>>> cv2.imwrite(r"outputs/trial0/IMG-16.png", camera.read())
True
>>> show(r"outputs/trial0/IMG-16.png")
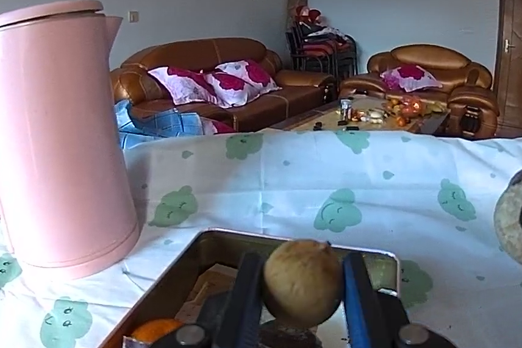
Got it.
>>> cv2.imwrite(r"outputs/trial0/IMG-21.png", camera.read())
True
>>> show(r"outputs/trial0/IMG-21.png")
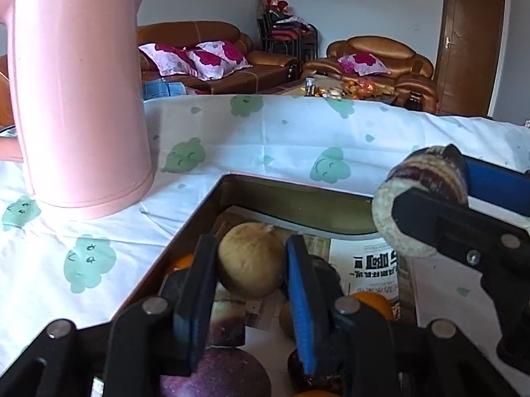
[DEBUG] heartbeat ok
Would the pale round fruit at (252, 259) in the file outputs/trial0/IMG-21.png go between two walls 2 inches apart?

Yep.

